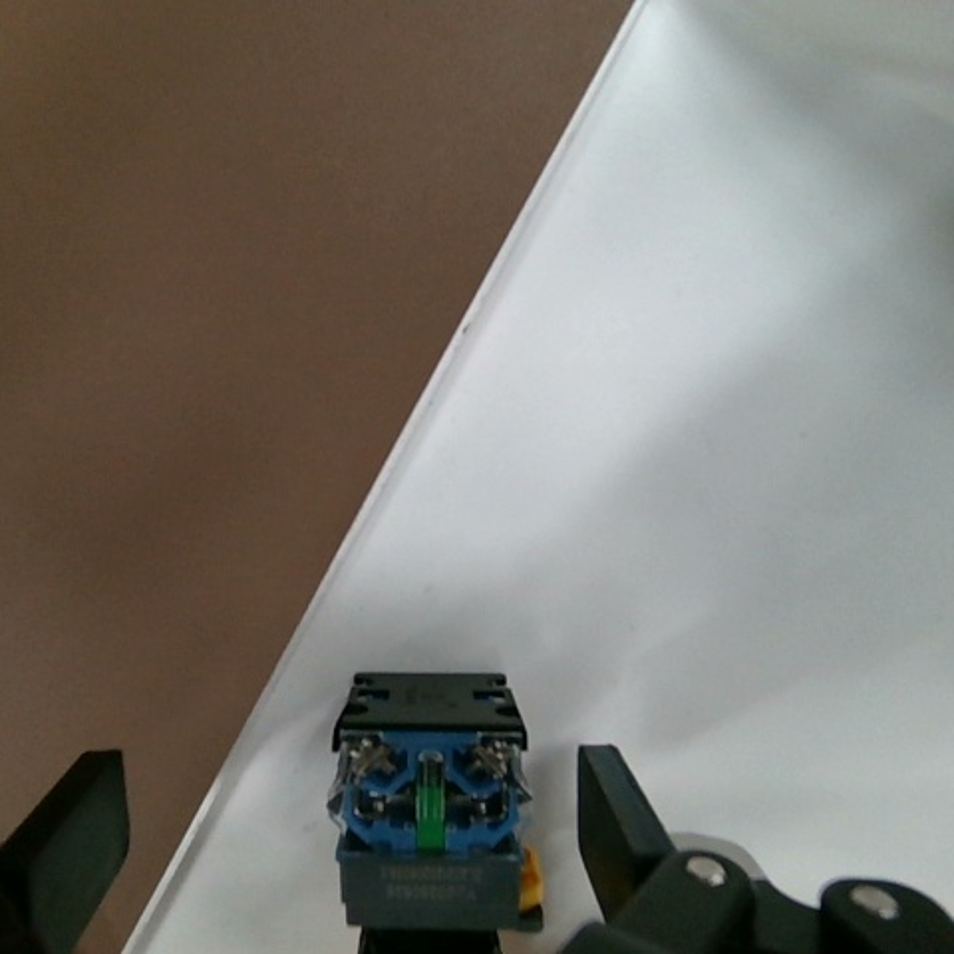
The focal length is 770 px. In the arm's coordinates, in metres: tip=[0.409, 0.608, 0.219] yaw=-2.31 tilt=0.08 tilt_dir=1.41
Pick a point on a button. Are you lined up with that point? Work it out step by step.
Button: at (428, 797)
Where the gripper would land: (351, 760)
Error right in the picture ≈ 0.016 m
Error up in the picture ≈ 0.001 m
Picture right, in the arm's axes = (cos(yaw), sin(yaw)) = (cos(-2.31), sin(-2.31)) = (-0.674, -0.739)
Picture up, in the arm's axes = (-sin(yaw), cos(yaw)) = (0.739, -0.674)
Move = error right · picture right + error up · picture up = 0.016 · (-0.674, -0.739) + 0.001 · (0.739, -0.674) = (-0.010, -0.012) m
Target = tip + move = (0.409, 0.608) + (-0.010, -0.012) = (0.399, 0.596) m
Distance to move = √((-0.010)² + (-0.012)²) = 0.016 m
Lined up (within 0.02 m)? 0.016 < 0.02, so yes
